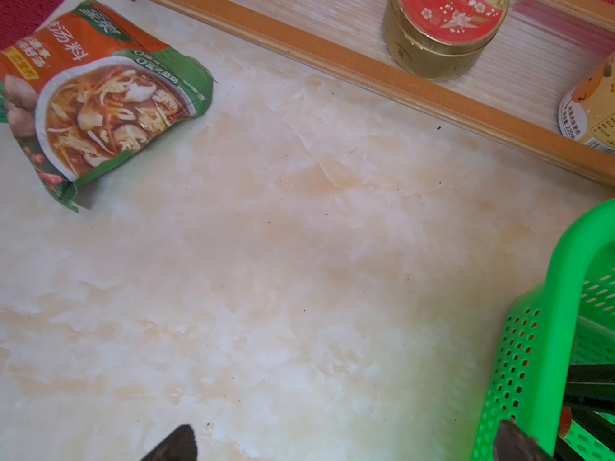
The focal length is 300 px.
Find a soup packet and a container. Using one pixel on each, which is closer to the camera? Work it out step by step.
Soup packet: at (89, 87), depth ≈ 21.7 cm
Container: at (438, 34), depth ≈ 24.0 cm
Compare the depths: 21.7 < 24.0
Answer: soup packet
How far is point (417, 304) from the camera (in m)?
0.23
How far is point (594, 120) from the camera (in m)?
0.25
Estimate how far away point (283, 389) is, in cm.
20.4
